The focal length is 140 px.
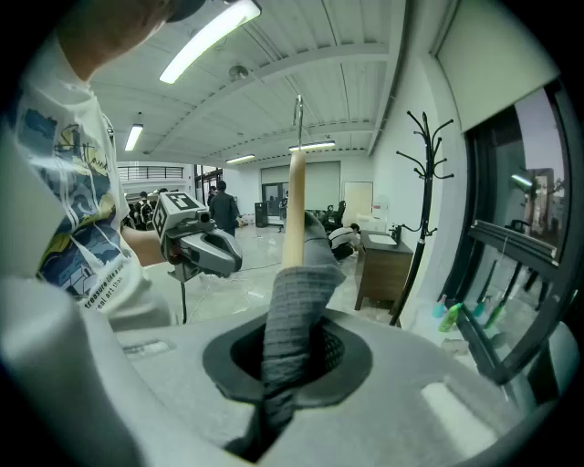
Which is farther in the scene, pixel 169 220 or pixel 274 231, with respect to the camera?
pixel 274 231

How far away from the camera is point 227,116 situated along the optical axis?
6.823 ft

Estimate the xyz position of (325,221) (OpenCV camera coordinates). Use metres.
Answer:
(0.910, -0.344, 3.818)

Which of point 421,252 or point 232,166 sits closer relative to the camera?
point 421,252

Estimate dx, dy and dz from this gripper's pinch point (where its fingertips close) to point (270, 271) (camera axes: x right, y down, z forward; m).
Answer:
(-0.370, 0.584, 2.133)

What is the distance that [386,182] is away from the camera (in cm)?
227.7

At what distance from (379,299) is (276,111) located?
340.4cm

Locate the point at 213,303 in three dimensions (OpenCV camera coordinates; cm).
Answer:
(-94.5, 83.7, 141.0)

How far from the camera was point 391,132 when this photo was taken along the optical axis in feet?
5.741

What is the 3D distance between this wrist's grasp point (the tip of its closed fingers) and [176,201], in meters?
0.252

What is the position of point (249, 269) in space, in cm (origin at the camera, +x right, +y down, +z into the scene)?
(-75.0, 62.5, 227.4)

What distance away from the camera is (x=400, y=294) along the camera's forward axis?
3.722ft

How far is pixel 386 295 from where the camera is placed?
1.199m

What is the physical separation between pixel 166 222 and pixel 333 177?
197.04 inches

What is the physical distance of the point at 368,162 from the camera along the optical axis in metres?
3.860

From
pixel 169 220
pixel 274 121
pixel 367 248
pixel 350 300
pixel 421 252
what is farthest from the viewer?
pixel 274 121

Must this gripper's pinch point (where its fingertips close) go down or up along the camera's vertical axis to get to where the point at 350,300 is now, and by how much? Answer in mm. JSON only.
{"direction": "down", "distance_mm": 776}

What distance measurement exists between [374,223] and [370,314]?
1568mm

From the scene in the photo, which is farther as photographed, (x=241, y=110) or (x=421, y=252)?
(x=241, y=110)

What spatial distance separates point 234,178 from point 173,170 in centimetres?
254.9

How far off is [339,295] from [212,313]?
5.030ft

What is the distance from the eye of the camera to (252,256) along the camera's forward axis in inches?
109.55

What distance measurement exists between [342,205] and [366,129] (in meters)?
2.012

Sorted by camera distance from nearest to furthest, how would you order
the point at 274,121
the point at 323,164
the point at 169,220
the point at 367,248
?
1. the point at 169,220
2. the point at 367,248
3. the point at 274,121
4. the point at 323,164

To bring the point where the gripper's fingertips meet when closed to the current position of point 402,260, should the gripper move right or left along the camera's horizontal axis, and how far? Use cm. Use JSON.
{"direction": "right", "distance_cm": 103.2}

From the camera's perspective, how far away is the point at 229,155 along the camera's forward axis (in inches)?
162.70

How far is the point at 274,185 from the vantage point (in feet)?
17.457
